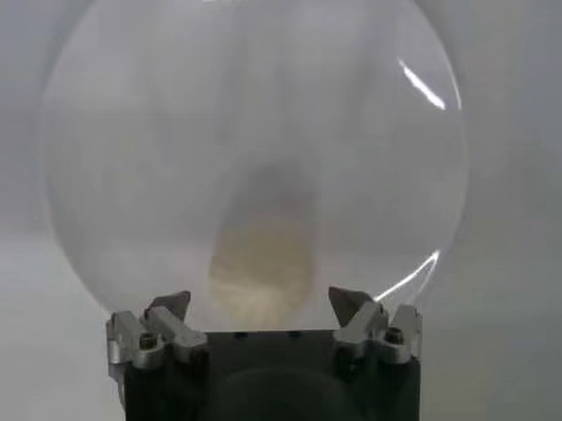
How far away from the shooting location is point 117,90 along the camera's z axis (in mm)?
266

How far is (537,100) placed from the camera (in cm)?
34.5

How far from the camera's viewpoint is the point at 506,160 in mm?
344

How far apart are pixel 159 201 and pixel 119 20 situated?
0.130m

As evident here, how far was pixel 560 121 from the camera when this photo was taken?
351 mm

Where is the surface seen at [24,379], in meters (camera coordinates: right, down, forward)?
(-0.201, 0.132, 0.275)

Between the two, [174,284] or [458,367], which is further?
[458,367]

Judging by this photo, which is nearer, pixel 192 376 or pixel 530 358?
pixel 192 376

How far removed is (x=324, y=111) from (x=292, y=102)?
0.027m

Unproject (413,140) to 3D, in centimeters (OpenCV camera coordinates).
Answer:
(10.7, -5.7, 31.5)

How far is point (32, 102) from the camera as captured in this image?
26.4 centimetres

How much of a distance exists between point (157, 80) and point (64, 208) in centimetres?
11.7

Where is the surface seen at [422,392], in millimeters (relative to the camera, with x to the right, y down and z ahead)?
(127, 164, 345)

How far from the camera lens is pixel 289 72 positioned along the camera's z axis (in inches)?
11.63

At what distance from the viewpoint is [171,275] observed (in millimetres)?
290

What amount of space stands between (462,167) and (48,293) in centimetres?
34.4

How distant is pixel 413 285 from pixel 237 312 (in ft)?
0.503

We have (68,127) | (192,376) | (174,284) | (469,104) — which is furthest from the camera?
(469,104)

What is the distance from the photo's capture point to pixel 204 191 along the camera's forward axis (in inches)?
11.47

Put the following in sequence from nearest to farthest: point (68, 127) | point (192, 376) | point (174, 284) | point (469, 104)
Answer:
point (192, 376) → point (68, 127) → point (174, 284) → point (469, 104)

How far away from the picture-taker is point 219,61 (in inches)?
11.15

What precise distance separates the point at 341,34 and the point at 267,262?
0.613 ft

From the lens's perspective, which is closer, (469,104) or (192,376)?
(192,376)
